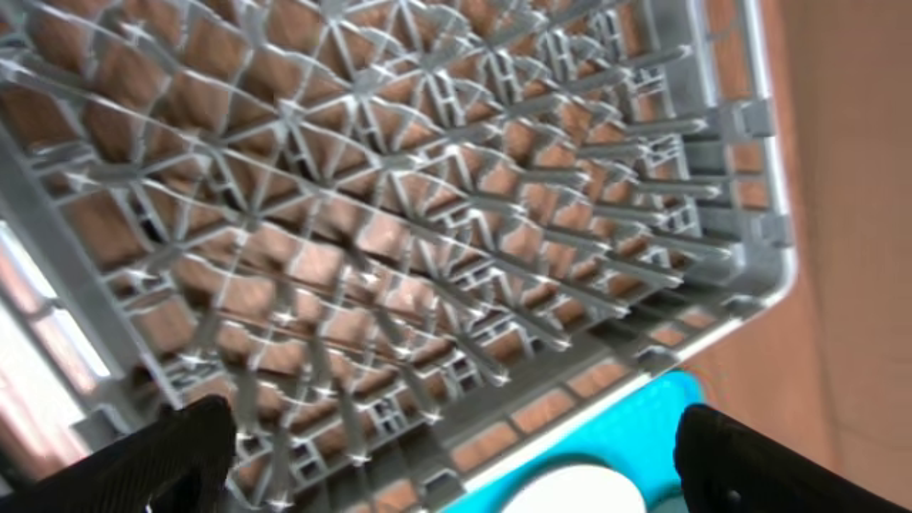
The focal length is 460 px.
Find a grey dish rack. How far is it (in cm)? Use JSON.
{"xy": [453, 77], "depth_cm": 34.7}
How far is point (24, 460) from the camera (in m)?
0.314
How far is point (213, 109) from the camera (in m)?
0.306
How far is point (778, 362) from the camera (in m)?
0.554
